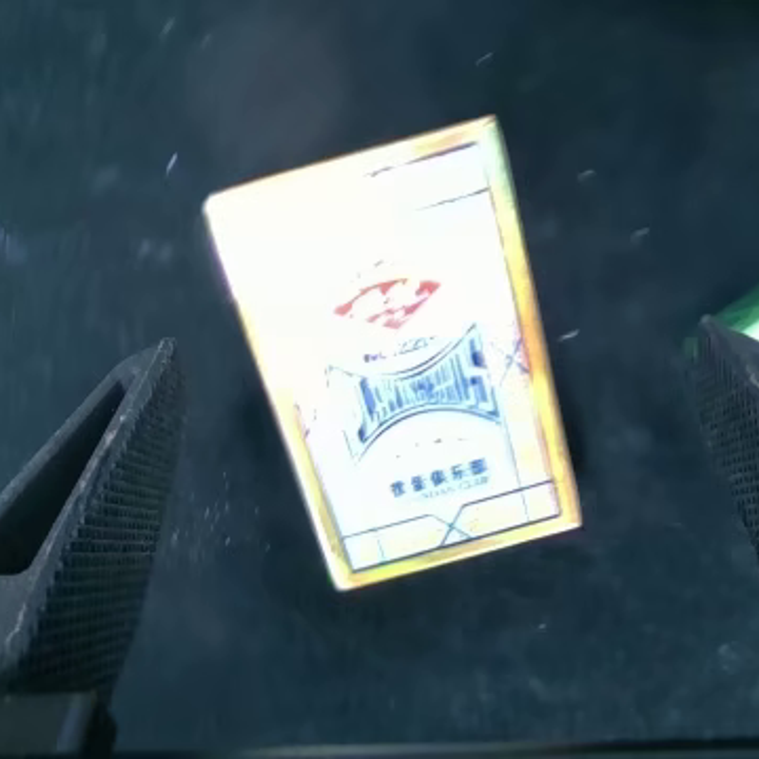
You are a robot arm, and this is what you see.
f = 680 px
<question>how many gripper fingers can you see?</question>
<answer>Two</answer>
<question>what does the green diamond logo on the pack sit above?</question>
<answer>The diamond logo is red, not green; it's above the blue lettering</answer>
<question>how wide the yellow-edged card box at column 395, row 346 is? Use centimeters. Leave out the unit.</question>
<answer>6.2</answer>
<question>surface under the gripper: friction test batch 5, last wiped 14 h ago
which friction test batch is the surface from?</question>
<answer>Batch 5</answer>
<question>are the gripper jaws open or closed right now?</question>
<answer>The jaws are open, with a wide gap between them.</answer>
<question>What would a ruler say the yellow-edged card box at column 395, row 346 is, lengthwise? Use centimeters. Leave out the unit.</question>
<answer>9.5</answer>
